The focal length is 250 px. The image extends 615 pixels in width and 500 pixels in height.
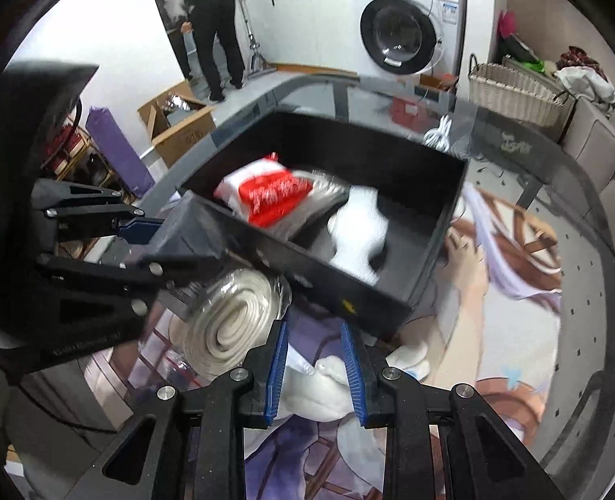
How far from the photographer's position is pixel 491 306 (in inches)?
5.71

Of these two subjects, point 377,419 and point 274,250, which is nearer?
point 377,419

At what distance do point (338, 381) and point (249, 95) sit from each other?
6.215 ft

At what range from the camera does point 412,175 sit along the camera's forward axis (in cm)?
16.8

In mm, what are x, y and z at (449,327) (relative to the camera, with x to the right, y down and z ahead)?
(99, 53, 145)

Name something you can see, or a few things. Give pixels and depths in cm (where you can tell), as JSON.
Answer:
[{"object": "red-and-white pack", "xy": [273, 194], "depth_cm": 15.8}, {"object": "cardboard box", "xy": [179, 122], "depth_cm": 93.9}, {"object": "standing person", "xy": [204, 40]}, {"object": "black open box", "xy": [422, 235], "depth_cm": 18.3}, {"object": "small white plush toy", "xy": [323, 387], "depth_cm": 11.9}, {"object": "wicker basket", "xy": [513, 95]}]

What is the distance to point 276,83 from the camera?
5.137 feet

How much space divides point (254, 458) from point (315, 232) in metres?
0.177

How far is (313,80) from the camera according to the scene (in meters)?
0.454

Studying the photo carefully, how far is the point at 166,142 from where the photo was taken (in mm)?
928

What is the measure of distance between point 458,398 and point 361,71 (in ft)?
5.231

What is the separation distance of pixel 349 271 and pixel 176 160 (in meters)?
1.242

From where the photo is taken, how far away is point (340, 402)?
11.5cm

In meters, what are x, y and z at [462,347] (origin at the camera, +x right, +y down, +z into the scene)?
(0.107, 0.065, 0.135)

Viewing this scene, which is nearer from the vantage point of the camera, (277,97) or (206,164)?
(206,164)

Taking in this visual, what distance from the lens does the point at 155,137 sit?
959mm

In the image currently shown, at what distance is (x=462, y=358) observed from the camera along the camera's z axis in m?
0.131

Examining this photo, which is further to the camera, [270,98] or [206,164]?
[270,98]
